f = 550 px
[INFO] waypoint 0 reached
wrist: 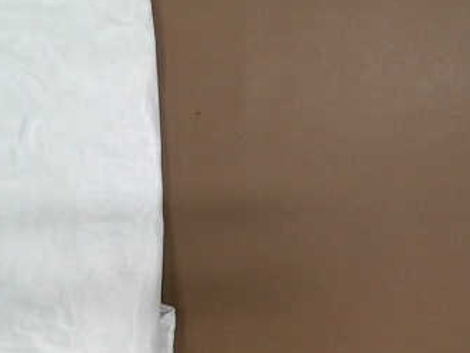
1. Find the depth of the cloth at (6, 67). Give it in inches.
~25.4 in
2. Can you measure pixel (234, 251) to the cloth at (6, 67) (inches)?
~12.6 in
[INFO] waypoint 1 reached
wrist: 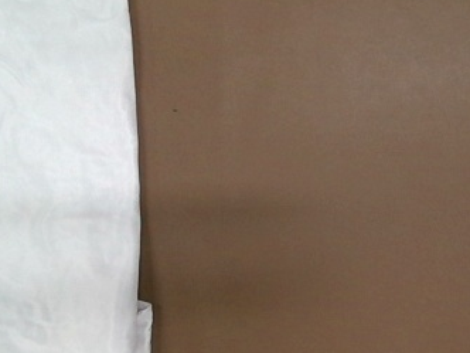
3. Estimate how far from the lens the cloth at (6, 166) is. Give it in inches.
~25.8 in
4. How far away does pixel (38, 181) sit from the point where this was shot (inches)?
~25.6 in
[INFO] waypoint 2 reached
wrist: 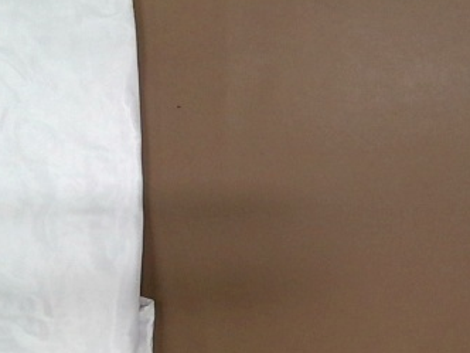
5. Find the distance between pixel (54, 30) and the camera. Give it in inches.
~24.9 in
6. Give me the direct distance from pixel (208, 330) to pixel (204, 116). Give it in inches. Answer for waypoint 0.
~9.8 in
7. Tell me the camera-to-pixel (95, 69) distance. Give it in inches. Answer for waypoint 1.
~24.9 in
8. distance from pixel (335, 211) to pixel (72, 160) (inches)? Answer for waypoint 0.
~11.8 in
